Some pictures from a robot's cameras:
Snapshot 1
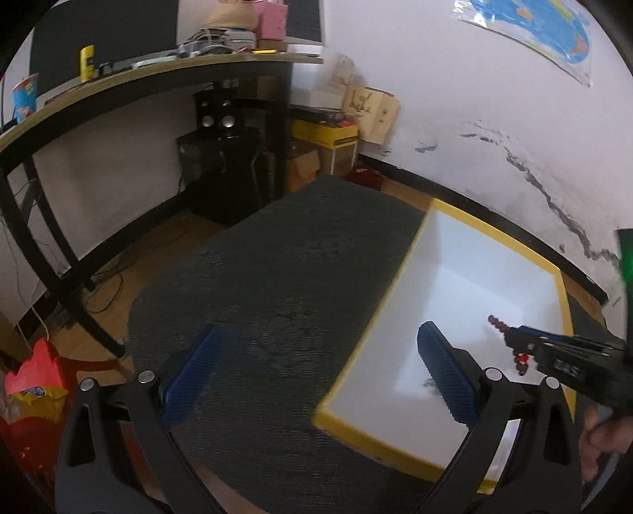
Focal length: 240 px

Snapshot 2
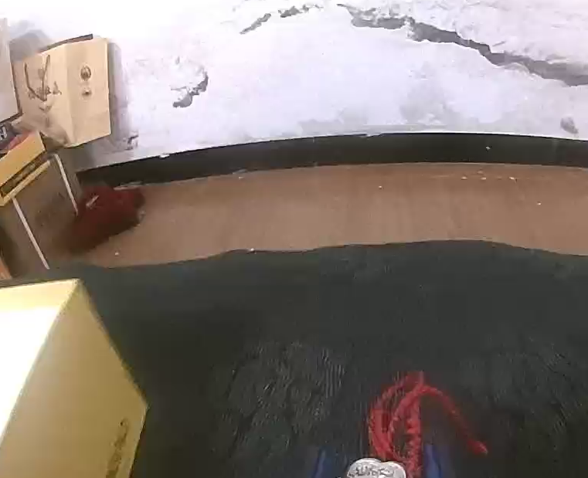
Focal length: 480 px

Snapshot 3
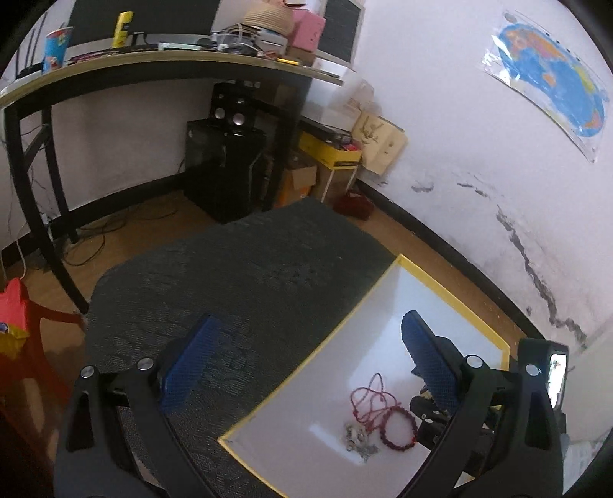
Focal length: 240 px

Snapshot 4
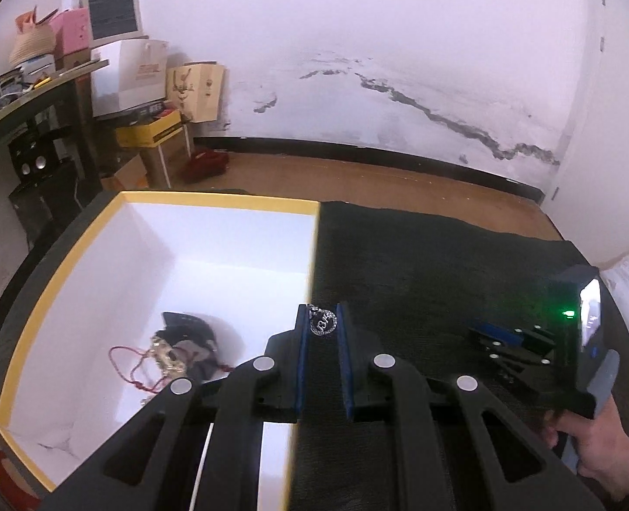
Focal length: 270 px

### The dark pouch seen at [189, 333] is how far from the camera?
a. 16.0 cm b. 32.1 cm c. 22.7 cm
c. 22.7 cm

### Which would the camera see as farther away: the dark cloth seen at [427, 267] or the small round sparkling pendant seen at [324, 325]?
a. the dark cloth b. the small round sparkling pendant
a. the dark cloth

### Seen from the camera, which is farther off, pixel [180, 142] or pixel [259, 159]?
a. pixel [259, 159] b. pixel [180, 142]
a. pixel [259, 159]

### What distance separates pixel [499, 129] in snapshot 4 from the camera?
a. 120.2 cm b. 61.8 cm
a. 120.2 cm

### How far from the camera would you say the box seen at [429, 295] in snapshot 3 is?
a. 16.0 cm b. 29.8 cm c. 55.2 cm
b. 29.8 cm

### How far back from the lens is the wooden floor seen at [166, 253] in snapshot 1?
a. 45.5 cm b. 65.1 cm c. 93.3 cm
c. 93.3 cm

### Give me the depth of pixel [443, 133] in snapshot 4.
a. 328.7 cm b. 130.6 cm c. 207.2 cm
b. 130.6 cm

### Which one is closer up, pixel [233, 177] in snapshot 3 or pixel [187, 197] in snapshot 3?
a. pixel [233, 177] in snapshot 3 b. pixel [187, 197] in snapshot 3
a. pixel [233, 177] in snapshot 3

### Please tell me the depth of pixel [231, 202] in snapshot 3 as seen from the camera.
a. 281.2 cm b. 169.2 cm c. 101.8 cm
c. 101.8 cm

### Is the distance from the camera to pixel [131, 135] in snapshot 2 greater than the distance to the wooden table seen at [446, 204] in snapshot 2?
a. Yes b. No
a. Yes

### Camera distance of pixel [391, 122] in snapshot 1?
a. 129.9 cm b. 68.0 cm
a. 129.9 cm

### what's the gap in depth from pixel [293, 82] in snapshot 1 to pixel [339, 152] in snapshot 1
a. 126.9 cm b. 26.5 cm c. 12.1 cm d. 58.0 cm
b. 26.5 cm

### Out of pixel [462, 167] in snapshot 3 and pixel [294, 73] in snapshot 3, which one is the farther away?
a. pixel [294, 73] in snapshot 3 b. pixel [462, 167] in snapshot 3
b. pixel [462, 167] in snapshot 3

